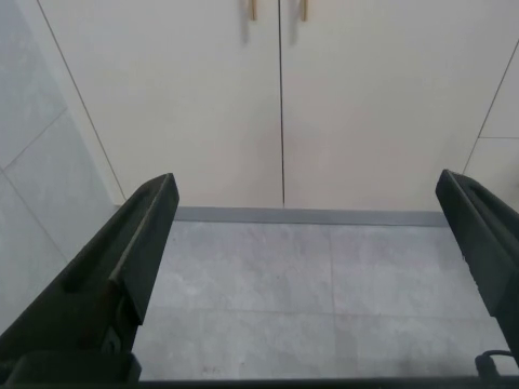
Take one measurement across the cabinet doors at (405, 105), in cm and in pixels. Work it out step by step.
True size ≈ 41.8 cm
Edges: (283, 105), (490, 105)
Size in pixels = 490 - 283 = 207 px
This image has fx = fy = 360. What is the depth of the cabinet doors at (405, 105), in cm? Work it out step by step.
Distance = focal length × true size / size in pixels = 360 × 41.8 / 207 = 72.7 cm
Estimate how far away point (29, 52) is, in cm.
62.6
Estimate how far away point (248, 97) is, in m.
0.72
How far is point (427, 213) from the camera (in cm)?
100.2
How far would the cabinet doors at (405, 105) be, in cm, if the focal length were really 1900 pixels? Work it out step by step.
Distance = focal length × true size / size in pixels = 1900 × 41.8 / 207 = 383.7 cm
